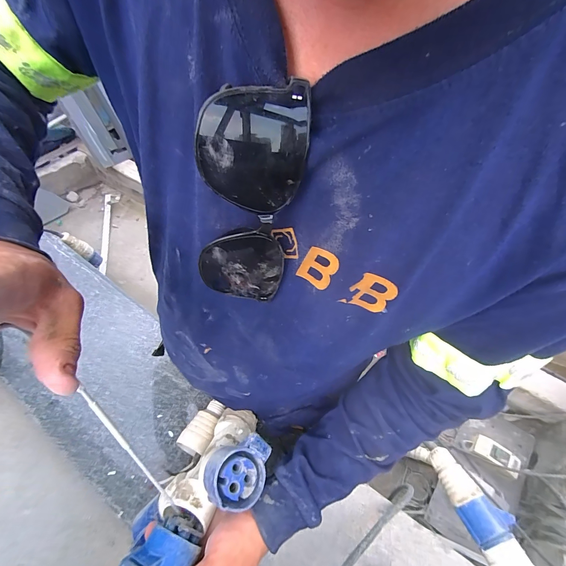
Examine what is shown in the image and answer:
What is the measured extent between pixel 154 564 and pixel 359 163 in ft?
1.128

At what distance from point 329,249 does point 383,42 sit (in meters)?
0.101

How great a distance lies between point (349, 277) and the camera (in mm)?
186

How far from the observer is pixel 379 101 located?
13.6 cm

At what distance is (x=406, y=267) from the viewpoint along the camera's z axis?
0.570 feet

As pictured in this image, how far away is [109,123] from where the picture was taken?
1.819m

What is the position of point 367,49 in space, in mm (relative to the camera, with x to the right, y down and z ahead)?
(37, -103, 131)

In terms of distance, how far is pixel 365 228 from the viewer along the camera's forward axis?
16.7 cm

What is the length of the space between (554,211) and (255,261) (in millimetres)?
157

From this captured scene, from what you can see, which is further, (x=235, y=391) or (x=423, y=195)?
(x=235, y=391)

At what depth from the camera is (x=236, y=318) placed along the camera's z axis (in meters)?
0.261

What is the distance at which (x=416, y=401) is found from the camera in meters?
0.289

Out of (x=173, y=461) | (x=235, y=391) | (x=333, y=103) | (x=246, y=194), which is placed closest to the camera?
(x=333, y=103)

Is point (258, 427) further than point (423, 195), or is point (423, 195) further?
point (258, 427)

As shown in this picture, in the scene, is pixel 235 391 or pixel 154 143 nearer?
pixel 154 143

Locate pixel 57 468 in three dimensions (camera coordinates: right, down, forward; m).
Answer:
(-0.320, 0.263, 0.420)

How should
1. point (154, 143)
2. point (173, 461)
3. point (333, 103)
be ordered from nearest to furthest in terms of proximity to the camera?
point (333, 103) < point (154, 143) < point (173, 461)

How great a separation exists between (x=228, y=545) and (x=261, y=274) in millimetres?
237

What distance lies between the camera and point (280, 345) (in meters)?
0.255

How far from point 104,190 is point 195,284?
2042 mm

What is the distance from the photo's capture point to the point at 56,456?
16.70 inches

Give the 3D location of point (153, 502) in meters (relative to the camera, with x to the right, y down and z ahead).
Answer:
(-0.146, 0.248, 0.334)

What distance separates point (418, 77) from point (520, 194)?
74 mm
